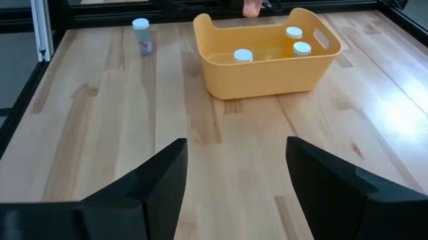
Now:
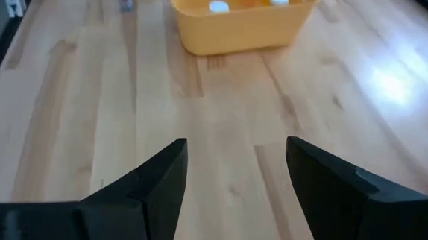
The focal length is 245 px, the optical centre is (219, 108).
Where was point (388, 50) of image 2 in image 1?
[404, 95]
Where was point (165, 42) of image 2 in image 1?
[183, 86]
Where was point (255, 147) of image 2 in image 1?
[275, 198]
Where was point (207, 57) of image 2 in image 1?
[225, 101]
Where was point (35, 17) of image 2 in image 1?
[61, 61]
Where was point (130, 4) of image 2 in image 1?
[149, 50]
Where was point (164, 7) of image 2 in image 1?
[182, 51]
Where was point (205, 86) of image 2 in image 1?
[223, 132]
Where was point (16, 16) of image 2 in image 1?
[43, 60]
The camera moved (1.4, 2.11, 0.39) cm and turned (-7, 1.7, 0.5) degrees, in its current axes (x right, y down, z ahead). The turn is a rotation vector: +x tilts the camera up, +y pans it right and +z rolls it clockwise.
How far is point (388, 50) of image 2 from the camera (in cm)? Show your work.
In image 1: (404, 95)
Lens distortion: small
Corrected for the turn = (404, 95) rotated by (7, -1.7, -0.5) degrees = (395, 64)
Shift in y = 64 - 50 = 14 px
Pixels from centre = 64 - 108 = -44 px
Depth = (focal length × move down - pixels from centre × move ahead) / shift = (245 × 2.11 - (-44) × 0.39) / 14 = (516.95 - (-17.16)) / 14 = 534.11 / 14 = 38.2 cm
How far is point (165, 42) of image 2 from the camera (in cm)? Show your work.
In image 1: (183, 86)
Lens distortion: small
Corrected for the turn = (183, 86) rotated by (7, -1.7, -0.5) degrees = (174, 56)
Shift in y = 56 - 42 = 14 px
Pixels from centre = 56 - 108 = -52 px
Depth = (focal length × move down - pixels from centre × move ahead) / shift = (245 × 2.11 - (-52) × 0.39) / 14 = (516.95 - (-20.28)) / 14 = 537.23 / 14 = 38.4 cm
